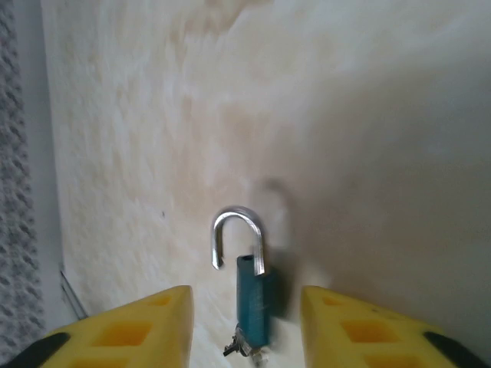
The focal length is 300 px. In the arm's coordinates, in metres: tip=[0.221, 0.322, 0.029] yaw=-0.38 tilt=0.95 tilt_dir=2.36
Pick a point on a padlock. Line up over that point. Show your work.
Padlock: pixel (252, 307)
Where the gripper would land: (294, 282)
Offset right in the picture ~ -0.008 m
Offset up in the picture ~ -0.009 m
Picture right, in the arm's axes = (cos(yaw), sin(yaw)) = (cos(-0.38), sin(-0.38)) = (0.929, -0.371)
Picture up, in the arm's axes = (-sin(yaw), cos(yaw)) = (0.371, 0.929)
Move = offset right * picture right + offset up * picture up = -0.008 * (0.929, -0.371) + (-0.009) * (0.371, 0.929) = (-0.011, -0.005) m
Goal = tip + move = (0.221, 0.322) + (-0.011, -0.005) = (0.210, 0.317) m
Distance to move = sqrt((-0.011)**2 + (-0.005)**2) = 0.012 m
Lined up before the move (within 0.02 m)? 0.012 < 0.02, so yes
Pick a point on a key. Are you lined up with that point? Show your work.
Key: pixel (245, 349)
Where the gripper would land: (294, 282)
Offset right in the picture ~ -0.012 m
Offset up in the picture ~ -0.026 m
Picture right, in the arm's axes = (cos(yaw), sin(yaw)) = (cos(-0.38), sin(-0.38)) = (0.929, -0.371)
Picture up, in the arm's axes = (-sin(yaw), cos(yaw)) = (0.371, 0.929)
Move = offset right * picture right + offset up * picture up = -0.012 * (0.929, -0.371) + (-0.026) * (0.371, 0.929) = (-0.021, -0.020) m
Goal = tip + move = (0.221, 0.322) + (-0.021, -0.020) = (0.200, 0.302) m
Distance to move = sqrt((-0.021)**2 + (-0.020)**2) = 0.029 m
Lined up (within 0.02 m)? 0.029 >= 0.02, so no
